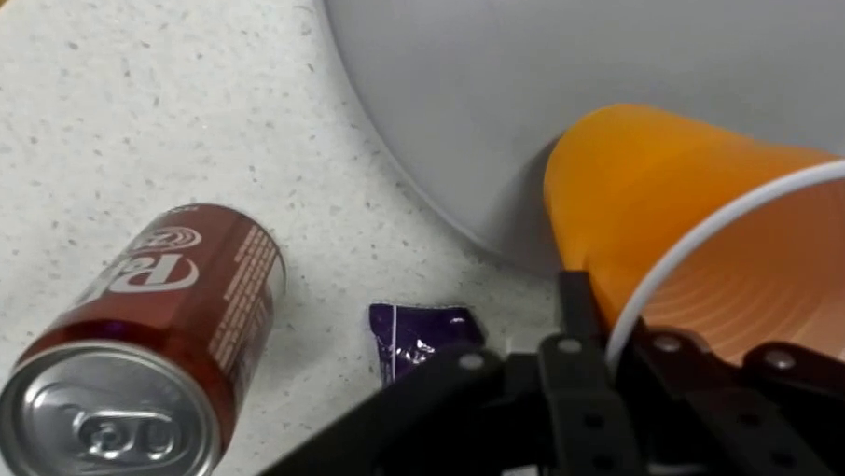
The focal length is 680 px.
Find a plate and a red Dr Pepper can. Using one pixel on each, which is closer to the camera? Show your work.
Plate: pixel (834, 33), depth ≈ 24.8 cm
Red Dr Pepper can: pixel (121, 399), depth ≈ 16.8 cm
Depths: 16.8 < 24.8
Closer to the camera: red Dr Pepper can
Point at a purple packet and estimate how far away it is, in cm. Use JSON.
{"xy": [415, 331], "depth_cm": 26.9}
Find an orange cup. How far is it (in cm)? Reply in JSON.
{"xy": [830, 224], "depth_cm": 18.0}
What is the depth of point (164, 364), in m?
0.166
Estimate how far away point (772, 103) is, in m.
0.257
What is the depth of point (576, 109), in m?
0.252
